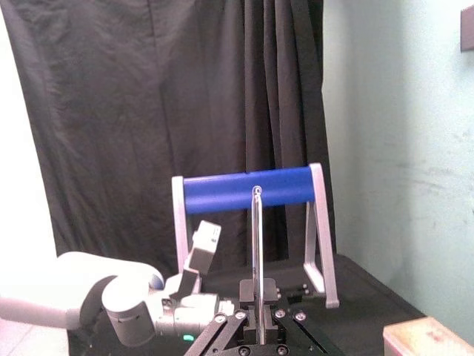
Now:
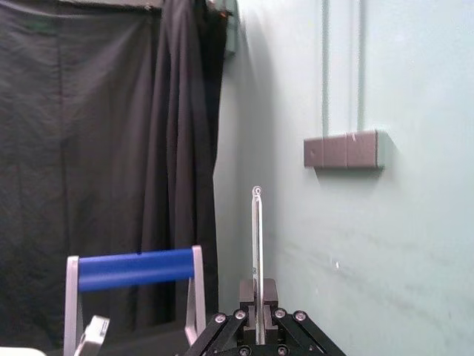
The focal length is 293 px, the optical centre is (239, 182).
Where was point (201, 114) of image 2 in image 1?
[303, 17]
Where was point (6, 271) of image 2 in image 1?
[130, 213]
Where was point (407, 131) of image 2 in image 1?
out of view
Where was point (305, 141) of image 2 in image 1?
[463, 12]
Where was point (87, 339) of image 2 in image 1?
[195, 246]
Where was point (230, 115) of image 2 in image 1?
[336, 27]
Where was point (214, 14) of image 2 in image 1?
out of view
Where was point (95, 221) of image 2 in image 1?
[199, 163]
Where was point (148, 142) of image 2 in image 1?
[244, 72]
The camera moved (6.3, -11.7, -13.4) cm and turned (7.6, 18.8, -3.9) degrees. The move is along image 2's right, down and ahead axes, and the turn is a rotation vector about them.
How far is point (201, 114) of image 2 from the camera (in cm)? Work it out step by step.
Match in image 1: (303, 17)
Lens distortion: small
Corrected for the turn = (303, 17) rotated by (-7.6, -18.8, 3.9) degrees = (214, 69)
Shift in y = 69 − 114 = -45 px
Pixels from centre = 69 − 182 = -113 px
Depth = (focal length × move down − pixels from centre × move ahead) / shift = (293 × (-11.7) − (-113) × (-13.4)) / (-45) = (-3428.1 − 1514.2) / (-45) = -4942.3 / (-45) = 109.8 cm
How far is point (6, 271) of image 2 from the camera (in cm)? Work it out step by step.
Match in image 1: (130, 213)
Lens distortion: small
Corrected for the turn = (130, 213) rotated by (-7.6, -18.8, 3.9) degrees = (-9, 251)
Shift in y = 251 − 271 = -20 px
Pixels from centre = 251 − 182 = 69 px
Depth = (focal length × move down − pixels from centre × move ahead) / shift = (293 × (-11.7) − 69 × (-13.4)) / (-20) = (-3428.1 − (-924.6)) / (-20) = -2503.5 / (-20) = 125.2 cm
